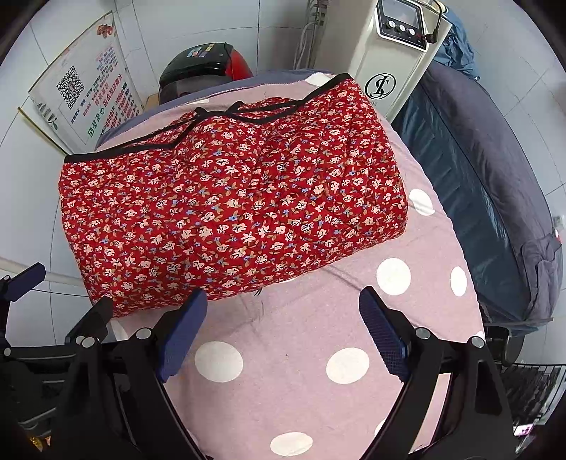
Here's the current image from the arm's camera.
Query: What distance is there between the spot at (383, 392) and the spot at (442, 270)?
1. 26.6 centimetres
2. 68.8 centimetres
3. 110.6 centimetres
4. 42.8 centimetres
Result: 1
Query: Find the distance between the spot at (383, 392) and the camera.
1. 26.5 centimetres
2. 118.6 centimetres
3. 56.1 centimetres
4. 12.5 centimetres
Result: 1
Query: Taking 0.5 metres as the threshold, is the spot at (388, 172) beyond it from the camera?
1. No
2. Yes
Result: 1
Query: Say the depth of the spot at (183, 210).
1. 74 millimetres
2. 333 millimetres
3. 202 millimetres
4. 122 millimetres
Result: 3
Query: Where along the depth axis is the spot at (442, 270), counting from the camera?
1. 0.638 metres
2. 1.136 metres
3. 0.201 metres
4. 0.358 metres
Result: 4
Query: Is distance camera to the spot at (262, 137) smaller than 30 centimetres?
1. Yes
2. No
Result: 1
